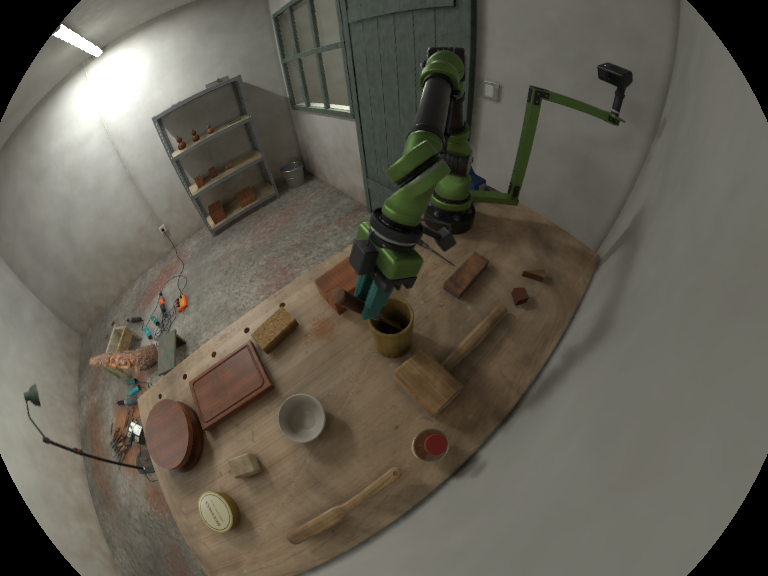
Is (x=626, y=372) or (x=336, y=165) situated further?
(x=336, y=165)

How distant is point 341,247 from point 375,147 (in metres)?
0.841

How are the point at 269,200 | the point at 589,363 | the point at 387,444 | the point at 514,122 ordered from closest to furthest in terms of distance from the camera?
the point at 589,363, the point at 387,444, the point at 514,122, the point at 269,200

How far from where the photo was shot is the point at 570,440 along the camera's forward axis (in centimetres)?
14.7

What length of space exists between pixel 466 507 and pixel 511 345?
39.7 cm

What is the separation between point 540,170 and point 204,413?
57.06 inches

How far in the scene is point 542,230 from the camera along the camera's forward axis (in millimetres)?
750

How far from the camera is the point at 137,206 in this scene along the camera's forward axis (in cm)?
170.2

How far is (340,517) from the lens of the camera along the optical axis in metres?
0.306

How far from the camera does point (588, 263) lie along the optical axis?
64.9 centimetres

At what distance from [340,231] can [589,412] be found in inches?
85.13

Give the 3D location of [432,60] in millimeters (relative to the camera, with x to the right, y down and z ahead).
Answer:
(81, -379, 294)

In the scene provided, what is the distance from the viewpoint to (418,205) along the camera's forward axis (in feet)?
0.882

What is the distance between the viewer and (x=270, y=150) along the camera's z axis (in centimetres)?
251.6

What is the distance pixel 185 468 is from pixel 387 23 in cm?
196.6

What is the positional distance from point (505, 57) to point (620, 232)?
81.9 cm

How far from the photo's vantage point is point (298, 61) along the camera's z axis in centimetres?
154.1

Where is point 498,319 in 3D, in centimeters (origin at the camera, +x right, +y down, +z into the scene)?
(26.4, 7.3, 53.7)

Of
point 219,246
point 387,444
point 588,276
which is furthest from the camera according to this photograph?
point 219,246

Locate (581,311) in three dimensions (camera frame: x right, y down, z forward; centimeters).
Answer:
(49.1, 5.8, 49.1)

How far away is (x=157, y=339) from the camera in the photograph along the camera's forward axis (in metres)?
1.558

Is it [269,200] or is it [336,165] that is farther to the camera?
[269,200]

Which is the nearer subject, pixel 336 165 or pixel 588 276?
pixel 588 276
